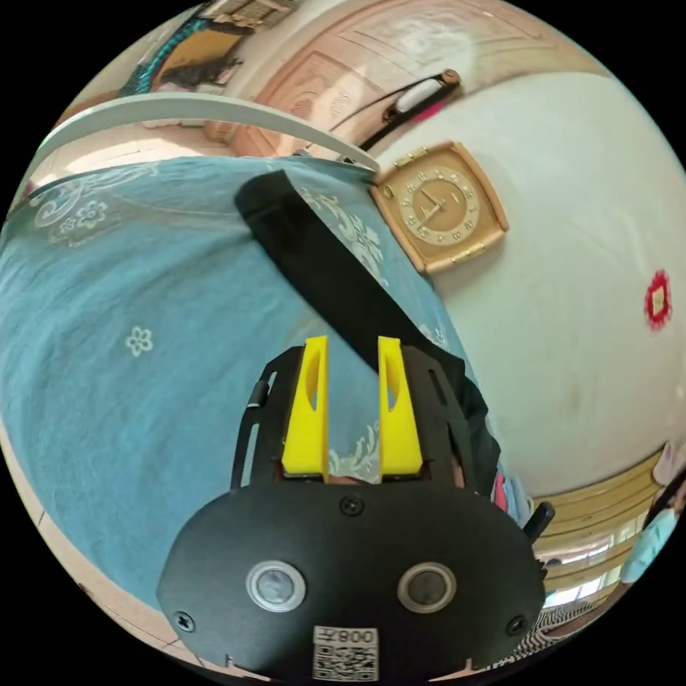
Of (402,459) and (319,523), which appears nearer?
(319,523)

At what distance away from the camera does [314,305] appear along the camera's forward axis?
0.281 metres

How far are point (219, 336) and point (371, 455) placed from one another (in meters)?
0.242

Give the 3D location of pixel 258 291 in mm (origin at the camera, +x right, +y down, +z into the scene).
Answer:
(-98, -60, 230)

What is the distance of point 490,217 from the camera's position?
1.652 ft

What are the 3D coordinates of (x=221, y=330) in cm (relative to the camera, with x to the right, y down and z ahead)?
(-12.0, -1.3, 18.8)

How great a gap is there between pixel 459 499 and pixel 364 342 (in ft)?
0.915

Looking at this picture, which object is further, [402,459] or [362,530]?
[402,459]

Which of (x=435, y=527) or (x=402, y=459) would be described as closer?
(x=435, y=527)

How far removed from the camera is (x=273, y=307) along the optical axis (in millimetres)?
237

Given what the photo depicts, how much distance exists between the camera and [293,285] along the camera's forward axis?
0.878ft

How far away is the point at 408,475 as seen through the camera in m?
0.059

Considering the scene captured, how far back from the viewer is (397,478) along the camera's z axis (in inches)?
2.33

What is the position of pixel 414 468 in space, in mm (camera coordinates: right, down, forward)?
(23, 42, 59)

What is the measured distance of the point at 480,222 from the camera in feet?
1.707

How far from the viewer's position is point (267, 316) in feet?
0.749

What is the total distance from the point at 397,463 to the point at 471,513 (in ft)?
0.094

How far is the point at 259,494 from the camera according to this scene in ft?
0.156

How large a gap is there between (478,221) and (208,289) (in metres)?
0.739
